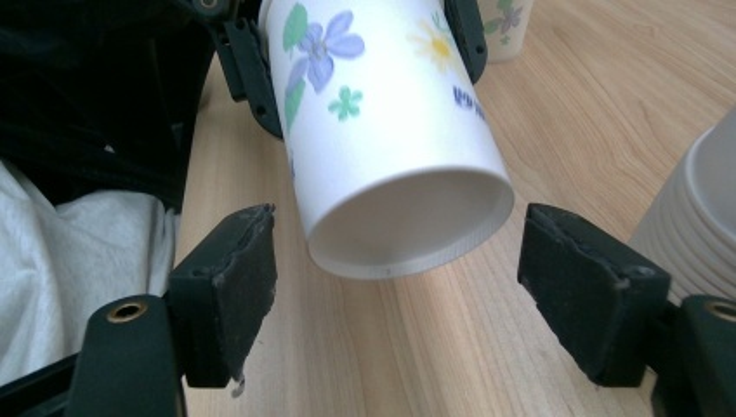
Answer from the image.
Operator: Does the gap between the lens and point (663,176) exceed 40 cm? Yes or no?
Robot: No
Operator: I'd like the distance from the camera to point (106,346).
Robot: 5.7 cm
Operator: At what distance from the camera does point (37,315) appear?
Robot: 20.3 cm
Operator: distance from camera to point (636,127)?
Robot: 25.8 cm
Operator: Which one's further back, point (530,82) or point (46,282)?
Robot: Point (530,82)
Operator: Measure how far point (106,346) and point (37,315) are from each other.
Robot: 20.6 cm
